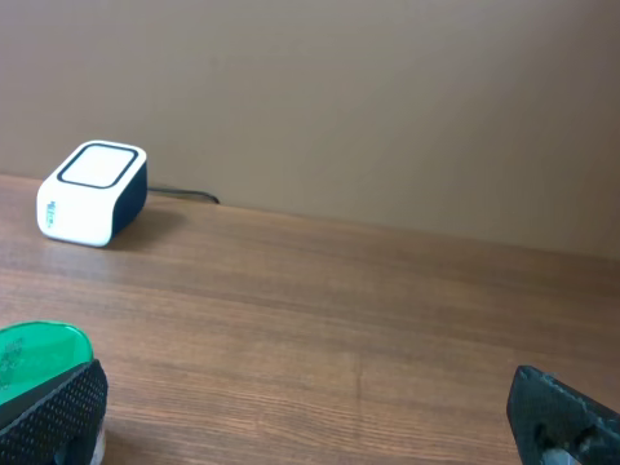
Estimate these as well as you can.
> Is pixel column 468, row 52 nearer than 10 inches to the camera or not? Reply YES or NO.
NO
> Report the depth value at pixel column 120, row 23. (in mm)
About 526 millimetres
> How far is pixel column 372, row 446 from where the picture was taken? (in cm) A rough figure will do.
About 29 centimetres
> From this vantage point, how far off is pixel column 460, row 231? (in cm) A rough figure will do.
About 64 centimetres
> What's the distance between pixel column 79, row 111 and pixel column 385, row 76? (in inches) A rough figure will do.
About 17 inches
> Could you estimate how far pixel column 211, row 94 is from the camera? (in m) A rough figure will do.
About 0.56 metres
